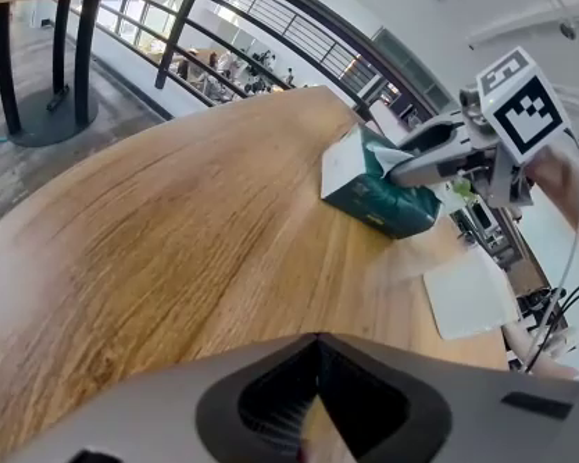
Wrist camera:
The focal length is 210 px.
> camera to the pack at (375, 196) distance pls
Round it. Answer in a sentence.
Its depth is about 9 inches.
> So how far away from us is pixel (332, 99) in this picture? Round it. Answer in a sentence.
It's about 22 inches away.
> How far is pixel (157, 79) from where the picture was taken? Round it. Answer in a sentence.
It's roughly 42 inches from the lens.
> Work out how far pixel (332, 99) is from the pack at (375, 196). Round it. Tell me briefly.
~19 inches
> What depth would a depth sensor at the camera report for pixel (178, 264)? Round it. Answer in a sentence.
It's 5 inches away.
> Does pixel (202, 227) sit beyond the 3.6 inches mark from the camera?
Yes.
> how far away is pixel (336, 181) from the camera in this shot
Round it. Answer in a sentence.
It's about 9 inches away.
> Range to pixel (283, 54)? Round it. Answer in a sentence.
Pixel (283, 54) sits about 165 inches away.
